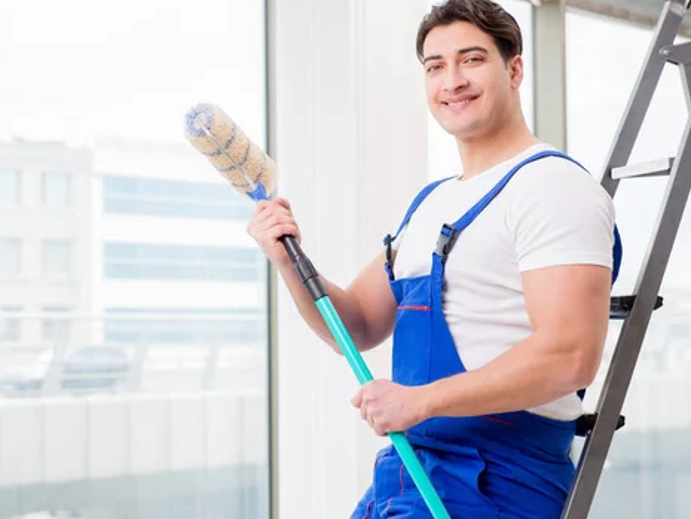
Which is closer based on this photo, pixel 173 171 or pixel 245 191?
pixel 245 191

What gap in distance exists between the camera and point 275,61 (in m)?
2.57

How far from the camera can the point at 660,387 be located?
351 cm

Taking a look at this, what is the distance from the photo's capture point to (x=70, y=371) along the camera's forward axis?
2234 mm

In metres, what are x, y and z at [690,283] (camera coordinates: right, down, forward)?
(1.25, 0.09, 3.65)

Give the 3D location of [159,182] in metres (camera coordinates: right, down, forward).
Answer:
(-0.45, -0.19, 2.40)

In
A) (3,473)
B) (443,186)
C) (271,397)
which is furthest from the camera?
(271,397)

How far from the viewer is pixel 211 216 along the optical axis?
2475 mm

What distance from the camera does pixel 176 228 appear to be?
7.93ft

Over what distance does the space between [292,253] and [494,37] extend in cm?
48

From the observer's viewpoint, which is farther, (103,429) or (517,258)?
(103,429)

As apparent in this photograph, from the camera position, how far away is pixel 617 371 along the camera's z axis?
5.42 ft

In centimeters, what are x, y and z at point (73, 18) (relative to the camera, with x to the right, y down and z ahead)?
(-62, -55, 227)

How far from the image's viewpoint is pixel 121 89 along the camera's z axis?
2344mm

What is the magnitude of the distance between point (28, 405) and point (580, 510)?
123cm

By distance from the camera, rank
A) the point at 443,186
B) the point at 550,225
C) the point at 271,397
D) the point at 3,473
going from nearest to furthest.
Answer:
the point at 550,225
the point at 443,186
the point at 3,473
the point at 271,397

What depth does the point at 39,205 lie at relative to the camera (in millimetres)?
2201

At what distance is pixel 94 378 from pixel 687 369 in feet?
7.35

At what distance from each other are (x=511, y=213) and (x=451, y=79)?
0.90 feet

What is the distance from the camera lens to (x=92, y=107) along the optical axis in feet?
7.55

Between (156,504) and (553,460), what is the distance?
115 centimetres

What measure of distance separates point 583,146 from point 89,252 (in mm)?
1729
